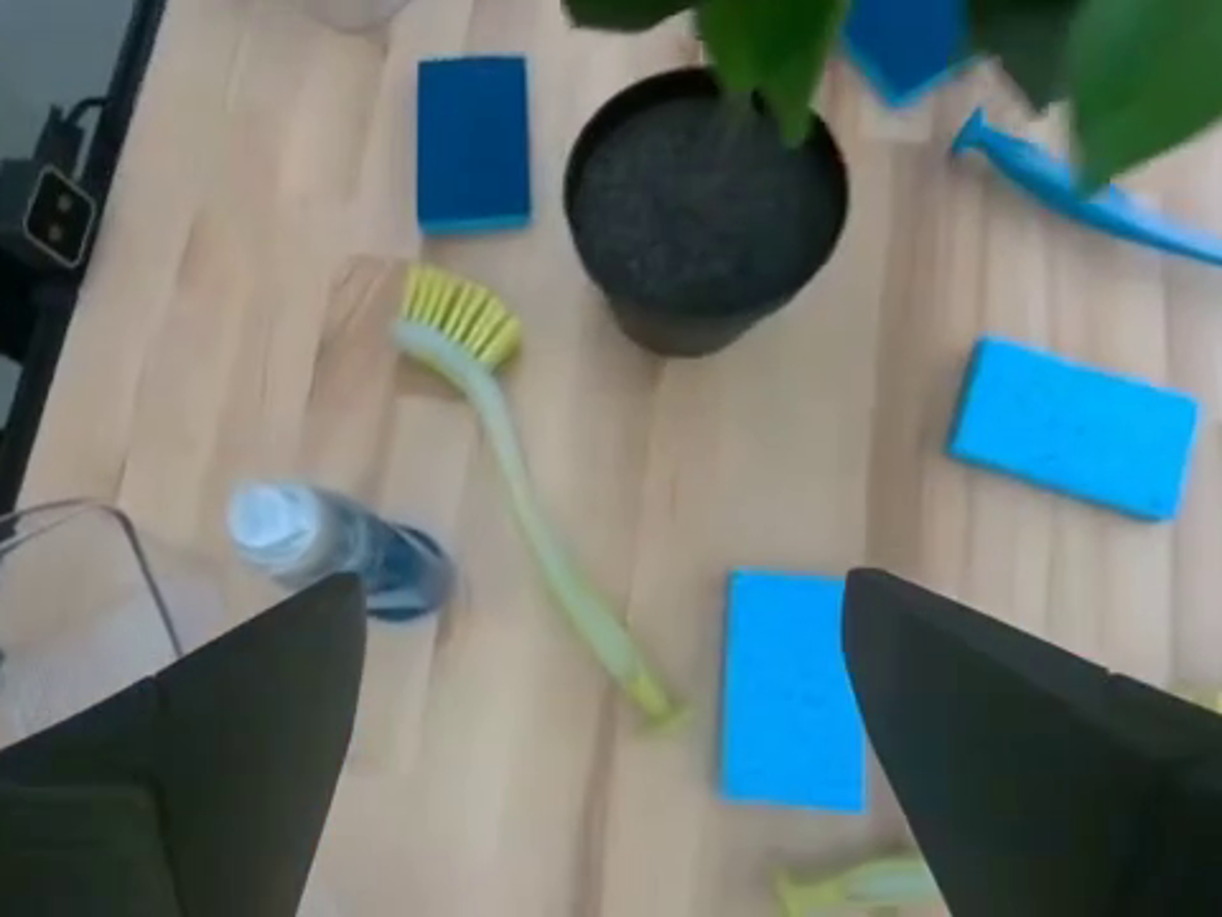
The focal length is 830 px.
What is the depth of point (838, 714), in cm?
37.5
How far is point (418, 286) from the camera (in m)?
0.425
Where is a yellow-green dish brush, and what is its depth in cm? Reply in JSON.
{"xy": [456, 329], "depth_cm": 42.0}
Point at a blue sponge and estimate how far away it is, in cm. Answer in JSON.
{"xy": [1075, 429], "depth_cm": 39.6}
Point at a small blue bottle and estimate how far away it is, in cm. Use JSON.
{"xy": [304, 533], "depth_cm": 26.5}
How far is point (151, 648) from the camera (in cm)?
42.1
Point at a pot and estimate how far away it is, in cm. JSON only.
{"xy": [701, 205], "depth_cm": 36.5}
